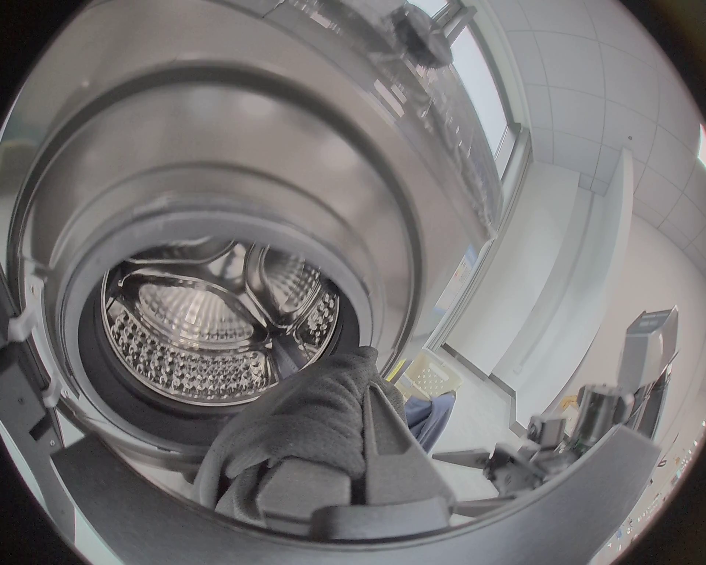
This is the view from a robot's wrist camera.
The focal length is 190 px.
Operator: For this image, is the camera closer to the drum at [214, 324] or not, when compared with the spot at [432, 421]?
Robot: Yes.
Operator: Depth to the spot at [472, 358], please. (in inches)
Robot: 74.2 in.
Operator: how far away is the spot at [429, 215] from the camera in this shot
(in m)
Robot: 0.174 m.
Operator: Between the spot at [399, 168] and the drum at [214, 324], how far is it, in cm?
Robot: 48.7 cm.
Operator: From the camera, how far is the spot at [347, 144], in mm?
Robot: 110 mm.
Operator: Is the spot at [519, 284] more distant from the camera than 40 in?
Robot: Yes.
